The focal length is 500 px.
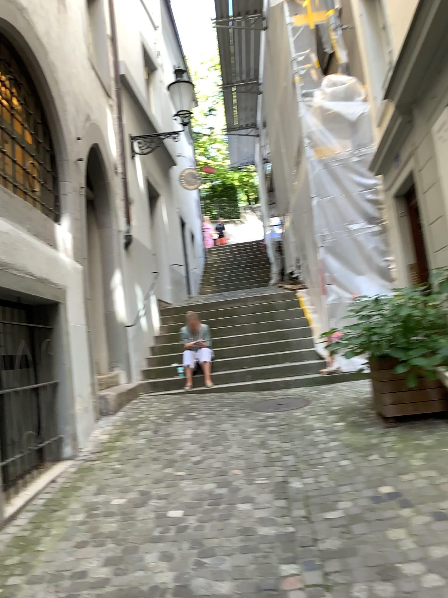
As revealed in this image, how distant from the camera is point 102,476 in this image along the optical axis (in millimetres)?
3850

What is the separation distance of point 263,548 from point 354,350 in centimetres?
198

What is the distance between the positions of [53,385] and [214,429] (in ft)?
5.10

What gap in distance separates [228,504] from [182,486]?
51 cm

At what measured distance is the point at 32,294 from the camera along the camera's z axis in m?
4.08

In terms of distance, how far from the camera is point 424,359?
3959 mm

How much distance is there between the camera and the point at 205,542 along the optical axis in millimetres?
2625

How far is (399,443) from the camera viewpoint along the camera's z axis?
11.8ft

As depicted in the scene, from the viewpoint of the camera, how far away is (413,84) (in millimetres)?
4188

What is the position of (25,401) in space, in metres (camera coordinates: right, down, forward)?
(-1.64, 0.86, 4.10)

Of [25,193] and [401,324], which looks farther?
[25,193]

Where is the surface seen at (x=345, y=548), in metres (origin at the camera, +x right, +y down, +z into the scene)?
(0.58, 1.20, 2.38)

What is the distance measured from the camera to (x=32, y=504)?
3.43m

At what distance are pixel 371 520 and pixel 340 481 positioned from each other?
0.57 m

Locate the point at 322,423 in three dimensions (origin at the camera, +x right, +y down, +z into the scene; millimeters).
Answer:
(875, 1130, 4488)

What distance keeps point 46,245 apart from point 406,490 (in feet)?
11.6

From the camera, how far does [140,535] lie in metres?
2.79

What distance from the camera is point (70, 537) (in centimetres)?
286

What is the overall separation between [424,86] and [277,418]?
3254 mm
